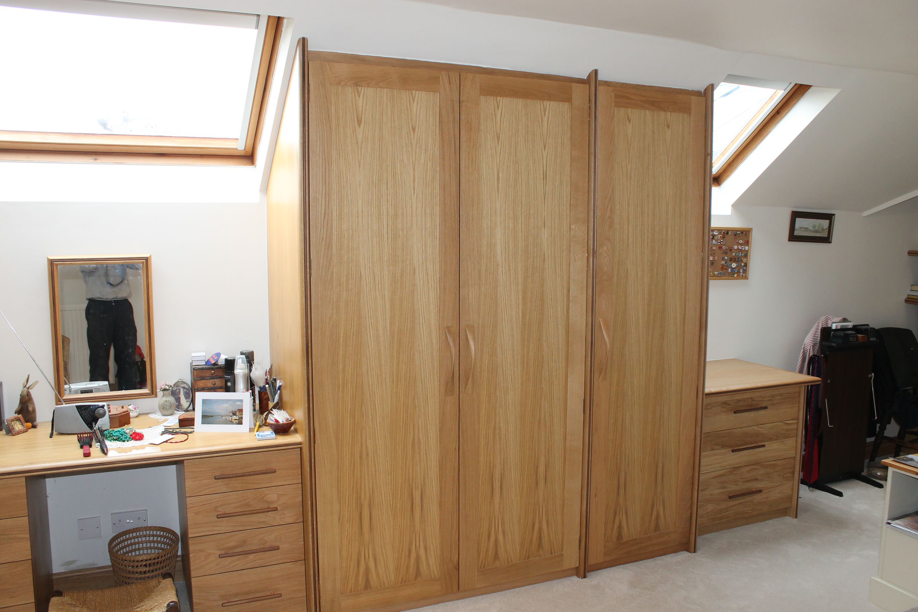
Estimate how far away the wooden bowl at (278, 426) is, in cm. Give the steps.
Edge pixels: (265, 424), (296, 421)
Physical size: about 12.3 cm
Size in pixels = sqrt((296 - 265)^2 + (424 - 421)^2) = 31 px
Focal length: about 570 px
Distance = focal length * physical size / size in pixels = 570 * 12.3 / 31 = 226.2 cm
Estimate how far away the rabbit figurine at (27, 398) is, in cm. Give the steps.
Edge pixels: (27, 375), (26, 423)
Physical size: about 20.3 cm
Size in pixels = sqrt((27 - 26)^2 + (423 - 375)^2) = 48 px
Distance = focal length * physical size / size in pixels = 570 * 20.3 / 48 = 241.1 cm
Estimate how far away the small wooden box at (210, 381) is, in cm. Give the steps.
Edge pixels: (191, 379), (225, 379)
Physical size: about 15.6 cm
Size in pixels = 225 - 191 = 34 px
Distance = focal length * physical size / size in pixels = 570 * 15.6 / 34 = 261.5 cm
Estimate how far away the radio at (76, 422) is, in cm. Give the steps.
Edge pixels: (52, 420), (108, 416)
Physical size: about 23.3 cm
Size in pixels = sqrt((108 - 52)^2 + (420 - 416)^2) = 56 px
Distance = focal length * physical size / size in pixels = 570 * 23.3 / 56 = 237.2 cm
